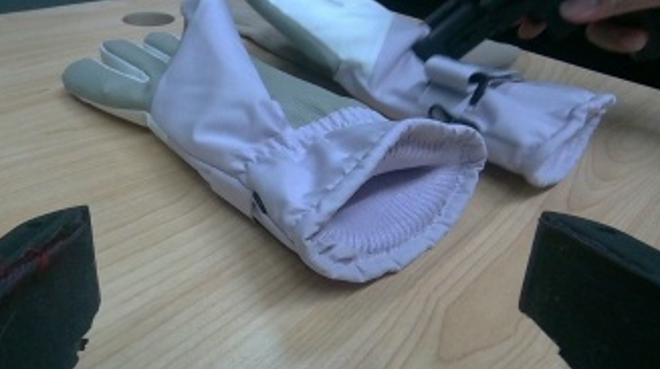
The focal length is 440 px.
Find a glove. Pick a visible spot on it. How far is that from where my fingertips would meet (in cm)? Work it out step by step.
Where the fingertips would meet: at (305, 239), depth ≈ 11.4 cm
Glove: at (533, 117), depth ≈ 22.5 cm
Forward = object depth − fingertip depth = 22.5 − 11.4 = 11.1 cm
Right of the fingertips ≈ 12.7 cm
Down from the fingertips ≈ -5.5 cm
Distance = √(forward² + right² + down²) = √(11.1² + 12.7² + (-5.5)²) = 17.7 cm
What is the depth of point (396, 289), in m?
0.17
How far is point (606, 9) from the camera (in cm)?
23.2
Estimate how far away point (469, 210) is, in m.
0.21
